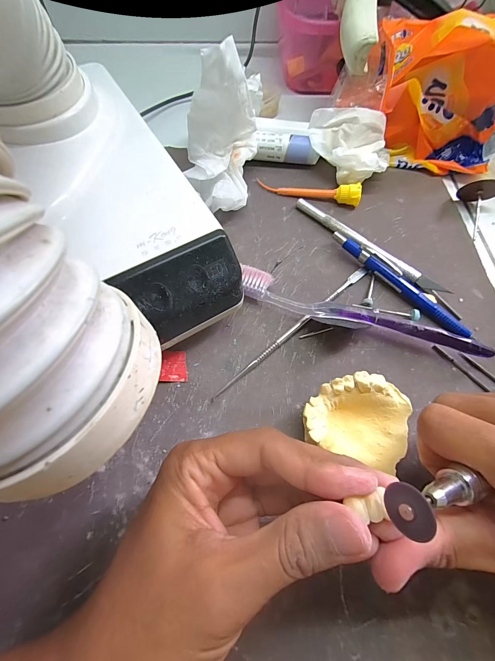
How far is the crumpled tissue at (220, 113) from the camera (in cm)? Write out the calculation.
Edge pixels: (231, 35), (223, 211)
Real span: about 12.8 cm
Span in the image = sqrt((231 - 223)^2 + (211 - 35)^2) = 176 px
Focal length: about 290 px
Distance = focal length * real span / span in the image = 290 * 12.8 / 176 = 21.1 cm
